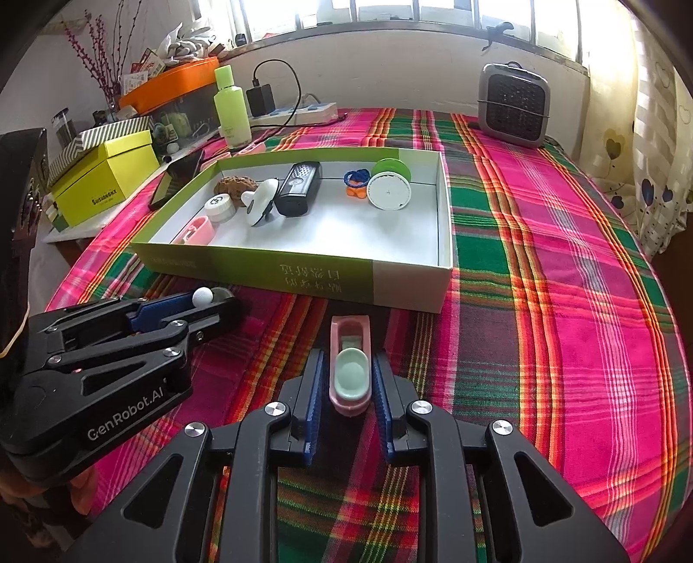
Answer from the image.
Prompt: Determine whether the point at column 225, row 286 or the point at column 300, row 444 is closer to the camera.
Response: The point at column 300, row 444 is the nearer one.

Prompt: Determine whether the point at column 205, row 480 or the point at column 448, row 417 is closer to the camera.
Response: The point at column 205, row 480 is the nearer one.

Prompt: Determine whether the point at column 277, row 454 or the point at column 530, row 363 is closer to the camera.
Response: The point at column 277, row 454 is the nearer one.

